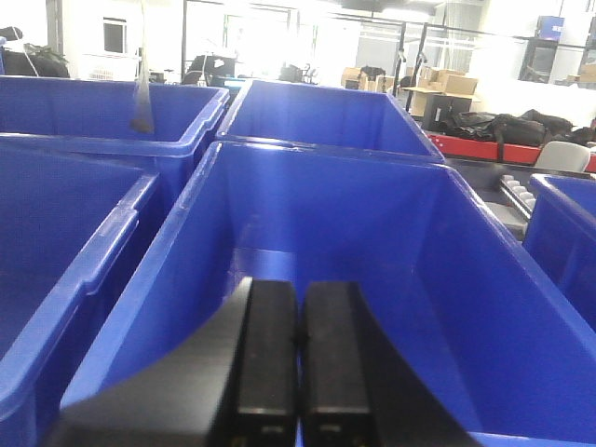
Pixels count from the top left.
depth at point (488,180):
46 in
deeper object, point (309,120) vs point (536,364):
point (309,120)
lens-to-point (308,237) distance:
28 in
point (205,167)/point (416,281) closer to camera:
point (205,167)
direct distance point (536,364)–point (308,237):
14 in
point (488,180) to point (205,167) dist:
33 in
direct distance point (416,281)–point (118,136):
23 in
